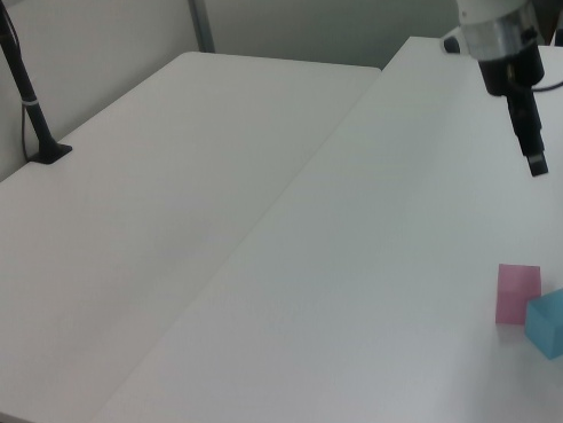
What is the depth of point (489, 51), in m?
0.841
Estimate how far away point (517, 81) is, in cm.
86.2
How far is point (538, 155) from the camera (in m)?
0.892
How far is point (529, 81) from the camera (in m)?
0.865
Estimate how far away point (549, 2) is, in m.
0.733
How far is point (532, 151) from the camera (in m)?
0.872
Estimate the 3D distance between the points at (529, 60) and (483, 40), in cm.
6.5
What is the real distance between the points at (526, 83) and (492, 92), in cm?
4.5
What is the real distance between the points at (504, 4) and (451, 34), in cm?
9.6
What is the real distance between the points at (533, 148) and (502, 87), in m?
0.085
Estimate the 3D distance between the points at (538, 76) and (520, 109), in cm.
4.7
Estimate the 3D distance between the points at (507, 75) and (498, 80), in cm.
1.4
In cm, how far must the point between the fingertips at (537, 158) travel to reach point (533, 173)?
5.0
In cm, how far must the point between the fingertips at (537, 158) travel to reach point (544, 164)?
5.2
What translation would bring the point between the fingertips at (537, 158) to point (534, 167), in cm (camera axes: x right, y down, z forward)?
-1.6, 1.7, -5.4
